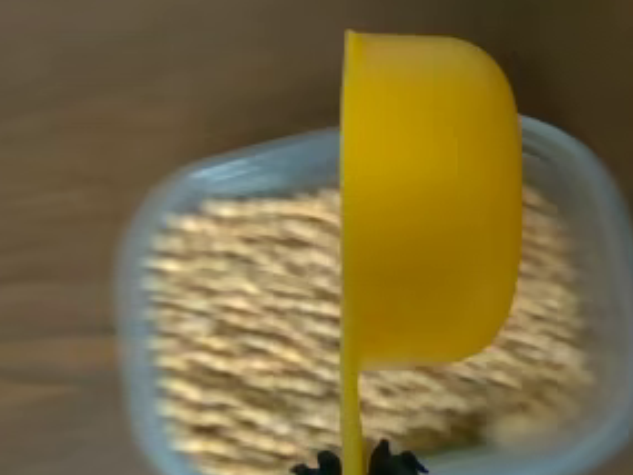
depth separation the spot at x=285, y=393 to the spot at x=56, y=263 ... 87 millimeters.
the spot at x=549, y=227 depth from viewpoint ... 249 millimeters.
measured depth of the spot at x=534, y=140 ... 230 millimeters.
